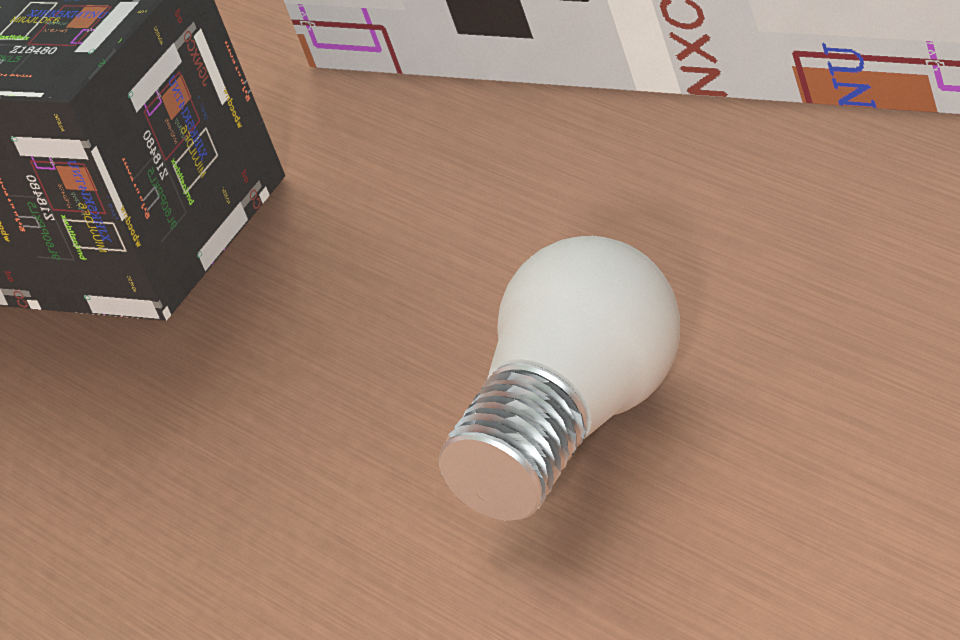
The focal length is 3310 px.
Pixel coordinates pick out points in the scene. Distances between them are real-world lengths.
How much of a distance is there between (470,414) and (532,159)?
150mm

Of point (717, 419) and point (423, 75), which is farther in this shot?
point (423, 75)

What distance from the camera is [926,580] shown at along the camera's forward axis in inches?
27.12

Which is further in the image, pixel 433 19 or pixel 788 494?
pixel 433 19

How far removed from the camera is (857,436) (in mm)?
733

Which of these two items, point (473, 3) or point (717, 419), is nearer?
point (717, 419)

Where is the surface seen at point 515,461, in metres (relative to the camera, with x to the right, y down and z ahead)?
(0.008, 0.031, 0.717)

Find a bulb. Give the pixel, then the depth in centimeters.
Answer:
[560, 370], 73.3 centimeters

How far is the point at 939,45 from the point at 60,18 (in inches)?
8.82

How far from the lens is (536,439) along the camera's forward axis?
0.724 m

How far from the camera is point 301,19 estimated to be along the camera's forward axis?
924 mm

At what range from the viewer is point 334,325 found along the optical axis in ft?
2.723

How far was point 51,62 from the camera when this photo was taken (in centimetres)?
83.2

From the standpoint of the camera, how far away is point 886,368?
2.458ft

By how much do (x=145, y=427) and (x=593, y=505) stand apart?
13.4 centimetres

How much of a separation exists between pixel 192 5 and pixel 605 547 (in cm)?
20.7

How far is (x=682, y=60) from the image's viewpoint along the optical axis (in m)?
0.858

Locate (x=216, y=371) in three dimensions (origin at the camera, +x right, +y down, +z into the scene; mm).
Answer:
(-66, 13, 829)
